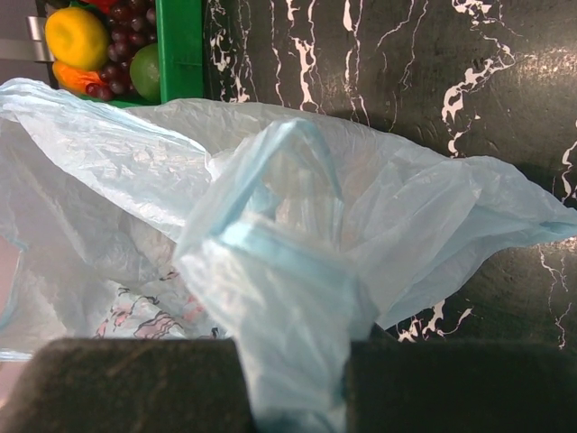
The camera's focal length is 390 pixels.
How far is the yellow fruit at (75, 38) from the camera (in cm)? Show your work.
Real size ~ 7.5 cm
Endpoints: (45, 38), (108, 38)
Size in pixels = 108 - 45 = 63 px
Distance = focal length * real size / size in pixels = 390 * 7.5 / 63 = 46.4 cm
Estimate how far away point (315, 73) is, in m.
0.38
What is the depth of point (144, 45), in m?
0.49
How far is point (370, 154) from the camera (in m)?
0.32
